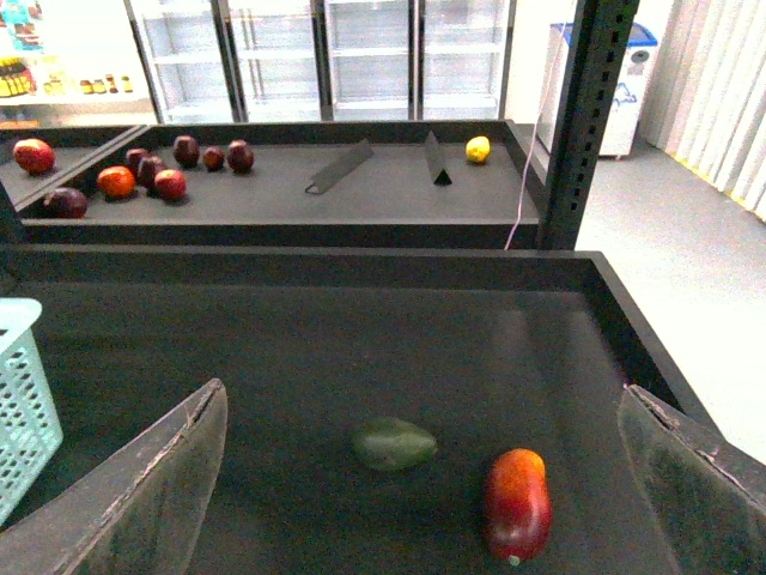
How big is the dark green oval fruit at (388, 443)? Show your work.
Real span: about 9.3 cm
Endpoints: (353, 443), (436, 443)
Apparent span = 436 - 353 = 83 px
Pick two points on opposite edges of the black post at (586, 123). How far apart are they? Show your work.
Real span: about 7.1 cm
Endpoints: (558, 116), (604, 128)
Apparent span = sqrt((604 - 558)^2 + (128 - 116)^2) = 48 px
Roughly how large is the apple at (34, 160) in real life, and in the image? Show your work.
Real span: about 10.8 cm
Endpoints: (34, 138), (34, 174)
Apparent span = 174 - 138 = 36 px
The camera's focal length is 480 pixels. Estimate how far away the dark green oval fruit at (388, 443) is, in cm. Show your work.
Distance from the camera = focal length * real span / apparent span = 480 * 9.3 / 83 = 53.8 cm
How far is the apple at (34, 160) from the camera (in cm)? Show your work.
Distance from the camera = focal length * real span / apparent span = 480 * 10.8 / 36 = 144.0 cm
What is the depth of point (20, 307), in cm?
42.4
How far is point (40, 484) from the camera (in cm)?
52.9
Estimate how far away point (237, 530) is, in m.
0.49
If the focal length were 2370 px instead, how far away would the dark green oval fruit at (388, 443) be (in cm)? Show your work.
Distance from the camera = focal length * real span / apparent span = 2370 * 9.3 / 83 = 265.6 cm
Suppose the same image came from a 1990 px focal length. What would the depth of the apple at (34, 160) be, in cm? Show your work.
Distance from the camera = focal length * real span / apparent span = 1990 * 10.8 / 36 = 597.0 cm
